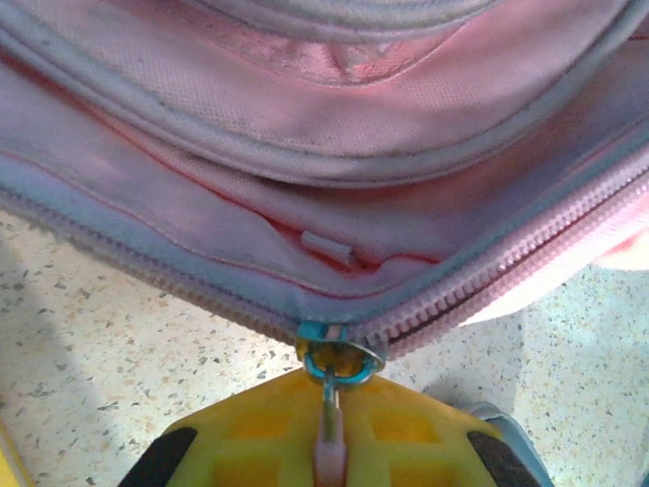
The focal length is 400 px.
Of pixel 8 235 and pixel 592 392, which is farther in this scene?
pixel 592 392

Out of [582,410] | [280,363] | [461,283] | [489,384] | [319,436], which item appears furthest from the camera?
[582,410]

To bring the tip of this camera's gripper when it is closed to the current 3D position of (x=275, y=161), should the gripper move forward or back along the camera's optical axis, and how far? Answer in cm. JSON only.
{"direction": "forward", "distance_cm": 3.0}

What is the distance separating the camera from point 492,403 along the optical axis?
0.22 m

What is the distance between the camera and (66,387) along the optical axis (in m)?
0.14

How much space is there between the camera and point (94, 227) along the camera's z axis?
4.15 inches

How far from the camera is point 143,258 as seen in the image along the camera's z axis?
0.344ft

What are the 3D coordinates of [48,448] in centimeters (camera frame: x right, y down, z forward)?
(-9.8, 7.3, 13.9)

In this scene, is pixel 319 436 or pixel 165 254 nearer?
pixel 319 436

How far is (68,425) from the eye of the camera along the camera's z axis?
14.2cm

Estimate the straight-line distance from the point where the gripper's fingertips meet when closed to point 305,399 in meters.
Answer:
0.02

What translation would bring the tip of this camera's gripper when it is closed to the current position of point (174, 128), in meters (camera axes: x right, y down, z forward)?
(-0.046, -0.068, 0.024)

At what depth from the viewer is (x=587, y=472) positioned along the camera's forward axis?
25.0 cm

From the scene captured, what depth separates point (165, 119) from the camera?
0.383 ft

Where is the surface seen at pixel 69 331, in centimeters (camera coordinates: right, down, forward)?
(-9.5, 3.3, 14.5)

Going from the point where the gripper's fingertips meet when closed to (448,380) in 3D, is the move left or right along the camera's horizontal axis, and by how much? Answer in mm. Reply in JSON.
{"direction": "right", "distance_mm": 66}

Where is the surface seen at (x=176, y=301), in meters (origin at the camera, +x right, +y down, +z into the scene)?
(-0.060, 0.024, 0.161)

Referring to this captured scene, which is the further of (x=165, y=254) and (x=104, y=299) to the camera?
(x=104, y=299)

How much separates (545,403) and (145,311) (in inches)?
9.26

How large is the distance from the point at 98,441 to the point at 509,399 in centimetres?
21.1

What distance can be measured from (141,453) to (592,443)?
271mm

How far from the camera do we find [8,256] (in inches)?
5.50

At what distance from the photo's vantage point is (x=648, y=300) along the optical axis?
29.6 centimetres

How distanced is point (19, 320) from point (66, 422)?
0.133ft

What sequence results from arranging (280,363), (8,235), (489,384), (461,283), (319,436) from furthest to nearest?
1. (489,384)
2. (280,363)
3. (8,235)
4. (461,283)
5. (319,436)
